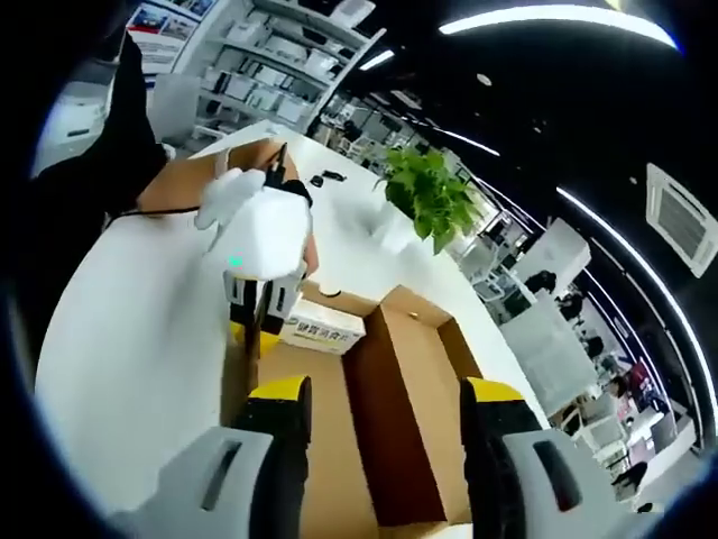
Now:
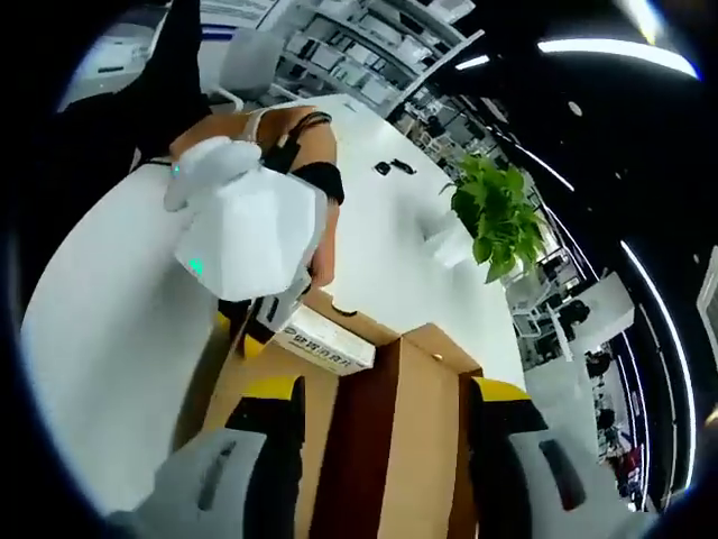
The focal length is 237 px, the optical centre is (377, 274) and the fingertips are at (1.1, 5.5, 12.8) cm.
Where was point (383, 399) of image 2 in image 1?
[384, 357]
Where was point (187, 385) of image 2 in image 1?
[220, 388]
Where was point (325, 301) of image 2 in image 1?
[314, 289]
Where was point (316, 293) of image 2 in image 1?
[307, 282]
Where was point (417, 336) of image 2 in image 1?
[393, 299]
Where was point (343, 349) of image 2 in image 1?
[338, 325]
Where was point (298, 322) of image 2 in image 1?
[298, 311]
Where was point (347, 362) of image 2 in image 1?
[345, 336]
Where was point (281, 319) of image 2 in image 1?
[288, 305]
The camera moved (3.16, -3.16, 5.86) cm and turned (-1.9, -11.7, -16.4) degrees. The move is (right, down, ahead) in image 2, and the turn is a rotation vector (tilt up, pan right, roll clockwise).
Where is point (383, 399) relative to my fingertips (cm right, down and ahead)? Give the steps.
Match in image 1: (384, 357)
Lens distortion: too large to triangulate
Depth by eye ≈ 21.9 cm
Right of the camera ≈ 0.6 cm
Down from the camera ≈ 12.8 cm
From the fingertips = (right, down, depth) − fingertips = (0.6, 12.8, 21.9) − (1.1, 5.5, 12.8) = (-0.5, 7.3, 9.1) cm
Would closing now pinch that exact spot? no
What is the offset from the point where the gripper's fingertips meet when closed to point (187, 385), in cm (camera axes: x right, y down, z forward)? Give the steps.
Match in image 1: (220, 388)
Lens distortion: too large to triangulate
Depth by eye ≈ 15.6 cm
Right of the camera ≈ -18.6 cm
Down from the camera ≈ 10.9 cm
From the fingertips = (right, down, depth) − fingertips = (-18.6, 10.9, 15.6) − (1.1, 5.5, 12.8) = (-19.7, 5.4, 2.8) cm
Would closing now pinch that exact spot? no
